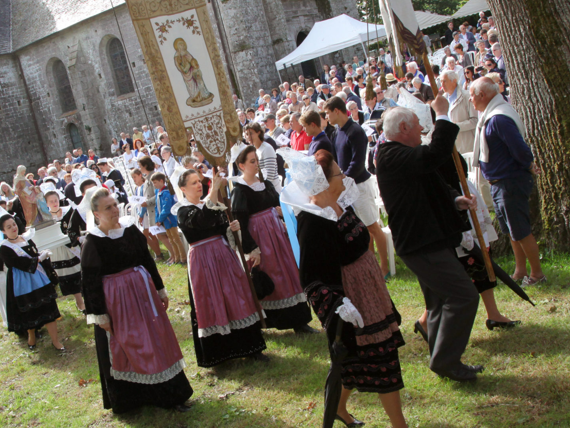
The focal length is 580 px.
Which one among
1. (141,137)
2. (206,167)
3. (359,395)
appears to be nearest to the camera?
(359,395)

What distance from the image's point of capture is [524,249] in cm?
499

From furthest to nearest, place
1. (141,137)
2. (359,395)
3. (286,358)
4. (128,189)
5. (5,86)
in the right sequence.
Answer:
(5,86) > (141,137) > (128,189) > (286,358) > (359,395)

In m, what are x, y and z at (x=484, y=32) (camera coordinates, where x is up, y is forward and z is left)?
(4.49, 14.02, -4.96)

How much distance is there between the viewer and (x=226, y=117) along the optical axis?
5517mm

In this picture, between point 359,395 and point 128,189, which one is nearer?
point 359,395

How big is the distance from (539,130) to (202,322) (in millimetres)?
3635

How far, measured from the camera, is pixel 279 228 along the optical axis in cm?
562

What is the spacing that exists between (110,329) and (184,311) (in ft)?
8.99

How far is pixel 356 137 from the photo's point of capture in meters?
6.06

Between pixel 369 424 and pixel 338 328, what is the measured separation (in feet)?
3.40

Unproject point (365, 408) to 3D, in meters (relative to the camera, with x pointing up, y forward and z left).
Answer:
(-1.33, 3.98, -0.55)

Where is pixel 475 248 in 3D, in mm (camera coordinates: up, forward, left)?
(-264, 4388, -1462)

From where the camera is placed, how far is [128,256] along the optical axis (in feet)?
15.2

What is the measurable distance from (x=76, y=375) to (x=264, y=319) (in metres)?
2.16

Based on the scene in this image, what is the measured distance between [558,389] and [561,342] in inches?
23.8

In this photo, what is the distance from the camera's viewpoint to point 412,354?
454 centimetres

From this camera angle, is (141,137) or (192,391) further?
(141,137)

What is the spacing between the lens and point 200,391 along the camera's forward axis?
5.03m

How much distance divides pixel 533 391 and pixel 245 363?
2616 mm

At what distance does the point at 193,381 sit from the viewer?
5.28 m

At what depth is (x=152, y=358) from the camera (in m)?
4.62

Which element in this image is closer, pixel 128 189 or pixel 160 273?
pixel 160 273
